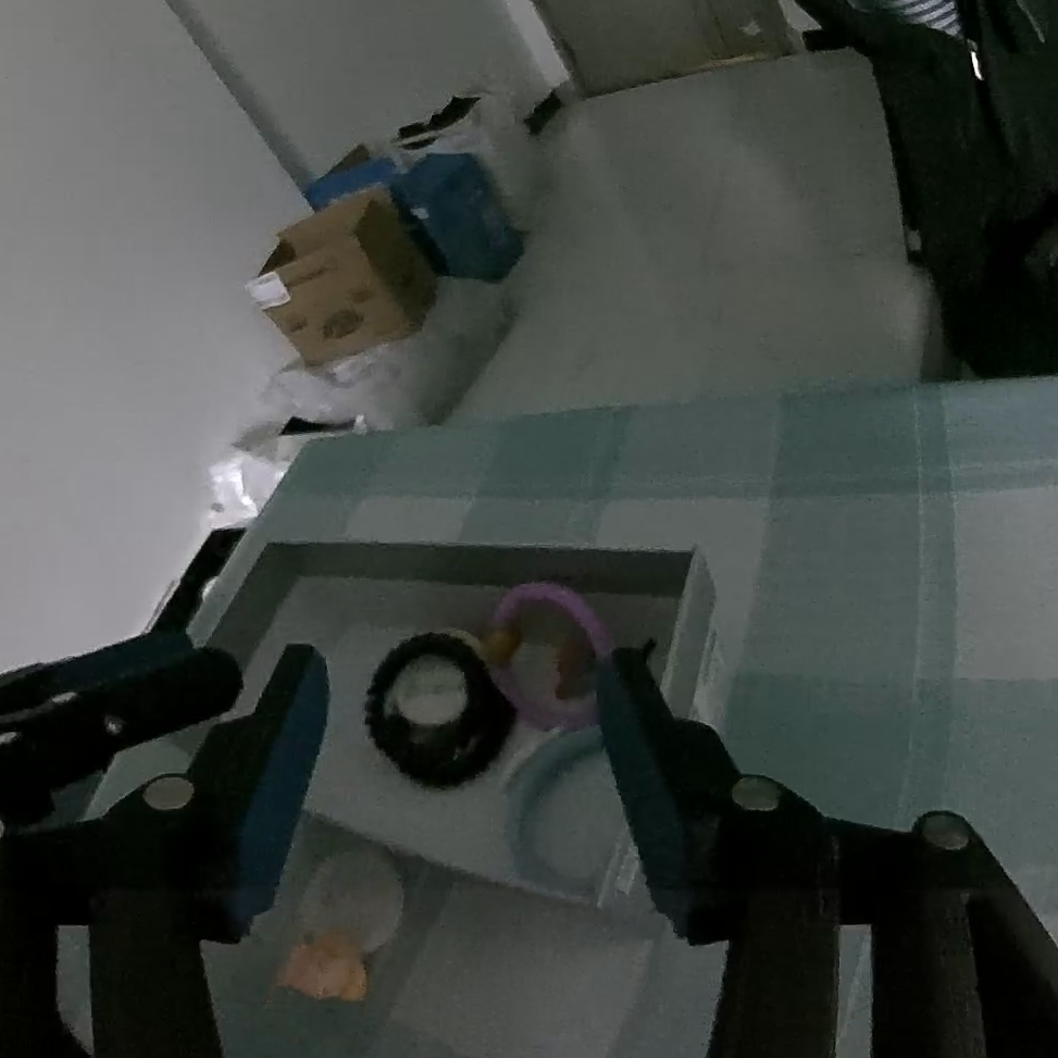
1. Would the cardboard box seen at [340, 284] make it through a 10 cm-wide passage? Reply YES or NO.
NO
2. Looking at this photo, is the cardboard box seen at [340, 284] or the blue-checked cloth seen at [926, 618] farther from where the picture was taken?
cardboard box
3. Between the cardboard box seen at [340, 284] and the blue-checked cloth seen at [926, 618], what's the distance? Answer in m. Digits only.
1.053
